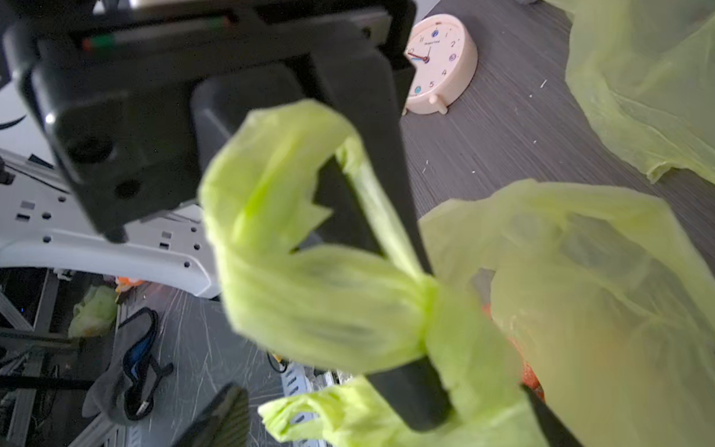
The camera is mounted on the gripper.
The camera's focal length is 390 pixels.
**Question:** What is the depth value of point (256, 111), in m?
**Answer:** Roughly 0.080 m.

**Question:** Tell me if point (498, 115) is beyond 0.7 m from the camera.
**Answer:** No.

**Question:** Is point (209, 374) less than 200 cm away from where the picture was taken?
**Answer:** Yes.

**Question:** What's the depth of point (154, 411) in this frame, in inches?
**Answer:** Roughly 28.1 in.

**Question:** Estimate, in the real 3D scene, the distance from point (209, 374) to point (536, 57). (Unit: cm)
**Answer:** Roughly 62.4 cm.

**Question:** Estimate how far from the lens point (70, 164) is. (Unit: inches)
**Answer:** Roughly 3.3 in.

